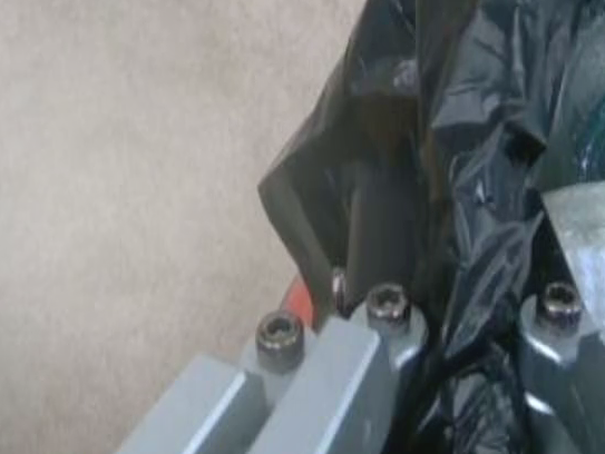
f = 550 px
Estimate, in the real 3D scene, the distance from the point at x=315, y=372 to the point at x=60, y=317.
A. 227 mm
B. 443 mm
B
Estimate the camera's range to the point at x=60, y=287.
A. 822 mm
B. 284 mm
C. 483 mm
C
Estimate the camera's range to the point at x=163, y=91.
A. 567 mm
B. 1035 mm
A
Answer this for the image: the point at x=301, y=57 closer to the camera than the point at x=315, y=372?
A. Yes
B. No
B
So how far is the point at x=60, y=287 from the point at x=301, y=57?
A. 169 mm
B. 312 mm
B
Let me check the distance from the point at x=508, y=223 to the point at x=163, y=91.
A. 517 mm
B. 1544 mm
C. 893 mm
A
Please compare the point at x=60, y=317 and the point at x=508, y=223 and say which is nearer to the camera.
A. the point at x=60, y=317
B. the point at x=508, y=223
B
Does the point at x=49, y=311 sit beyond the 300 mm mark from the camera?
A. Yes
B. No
A
